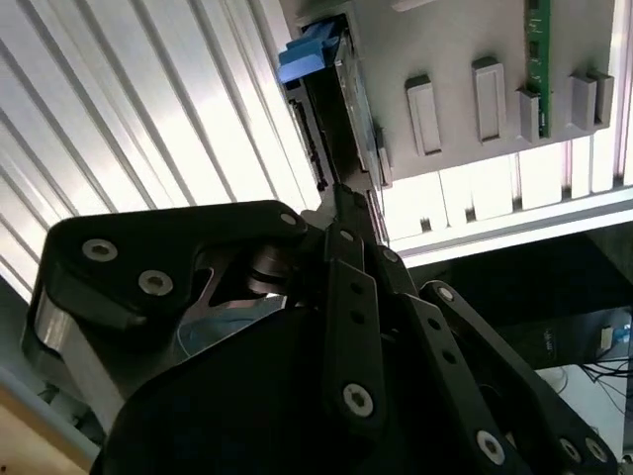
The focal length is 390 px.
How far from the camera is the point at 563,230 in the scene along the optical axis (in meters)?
0.348

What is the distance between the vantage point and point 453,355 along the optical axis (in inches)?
3.36

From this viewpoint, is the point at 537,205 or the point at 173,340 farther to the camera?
the point at 537,205

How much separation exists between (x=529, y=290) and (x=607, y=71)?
0.953m

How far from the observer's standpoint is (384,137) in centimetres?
30.5

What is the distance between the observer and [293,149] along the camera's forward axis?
32.7cm

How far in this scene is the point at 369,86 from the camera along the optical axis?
285 millimetres

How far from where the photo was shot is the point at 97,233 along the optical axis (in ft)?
0.256

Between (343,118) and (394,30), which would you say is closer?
(343,118)

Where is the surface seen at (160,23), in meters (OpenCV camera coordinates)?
(-0.112, -0.153, 0.279)

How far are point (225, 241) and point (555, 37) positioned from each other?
279 millimetres

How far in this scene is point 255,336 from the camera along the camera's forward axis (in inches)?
3.07

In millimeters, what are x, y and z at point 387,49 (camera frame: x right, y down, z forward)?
(50, -129, 271)

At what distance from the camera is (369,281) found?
0.324ft

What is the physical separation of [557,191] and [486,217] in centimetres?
6.0

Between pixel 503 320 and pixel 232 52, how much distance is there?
3.314 ft

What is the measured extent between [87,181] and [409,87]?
293mm

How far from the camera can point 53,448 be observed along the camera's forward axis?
745 millimetres

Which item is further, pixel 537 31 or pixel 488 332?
pixel 537 31

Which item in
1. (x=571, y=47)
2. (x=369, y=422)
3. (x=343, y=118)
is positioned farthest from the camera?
(x=571, y=47)

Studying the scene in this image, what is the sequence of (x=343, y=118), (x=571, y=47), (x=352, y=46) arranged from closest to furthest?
(x=343, y=118) → (x=352, y=46) → (x=571, y=47)

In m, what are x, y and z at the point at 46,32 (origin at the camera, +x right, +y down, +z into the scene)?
(-0.200, -0.151, 0.288)

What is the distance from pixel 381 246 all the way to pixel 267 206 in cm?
4.1
